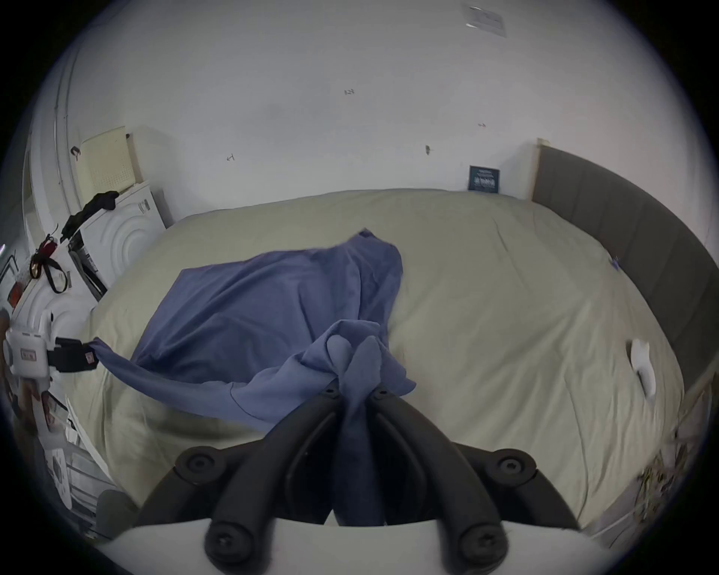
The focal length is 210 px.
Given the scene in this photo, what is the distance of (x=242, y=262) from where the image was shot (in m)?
0.462

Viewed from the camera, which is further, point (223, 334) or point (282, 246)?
point (282, 246)

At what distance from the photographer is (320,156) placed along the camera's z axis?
85.3 centimetres

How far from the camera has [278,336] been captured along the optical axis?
0.294 m

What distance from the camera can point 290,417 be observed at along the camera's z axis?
0.072 m

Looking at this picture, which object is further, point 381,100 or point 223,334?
point 381,100

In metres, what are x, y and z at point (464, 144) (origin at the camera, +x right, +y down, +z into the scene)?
(0.490, -0.674, 0.771)

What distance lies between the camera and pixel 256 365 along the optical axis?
26.0cm

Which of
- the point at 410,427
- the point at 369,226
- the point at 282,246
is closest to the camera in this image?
the point at 410,427

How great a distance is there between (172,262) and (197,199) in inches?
26.81

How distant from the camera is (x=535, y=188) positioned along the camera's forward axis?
29.43 inches

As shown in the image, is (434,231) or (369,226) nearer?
(434,231)

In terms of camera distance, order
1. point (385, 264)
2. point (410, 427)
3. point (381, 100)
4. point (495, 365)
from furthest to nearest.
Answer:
point (381, 100) > point (385, 264) > point (495, 365) > point (410, 427)

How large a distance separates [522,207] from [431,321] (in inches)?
31.07

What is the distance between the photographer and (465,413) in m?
0.209

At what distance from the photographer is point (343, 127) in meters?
0.762

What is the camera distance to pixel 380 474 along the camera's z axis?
0.072m

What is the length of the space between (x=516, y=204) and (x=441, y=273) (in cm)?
69.1

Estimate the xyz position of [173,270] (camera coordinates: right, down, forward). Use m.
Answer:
(-0.593, -0.057, 0.509)

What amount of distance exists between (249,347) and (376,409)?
0.874 ft

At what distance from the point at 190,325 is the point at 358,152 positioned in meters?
0.914

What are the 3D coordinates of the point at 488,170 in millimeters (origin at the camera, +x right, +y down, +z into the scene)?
(646, -589, 831)

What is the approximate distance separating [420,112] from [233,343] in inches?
41.67
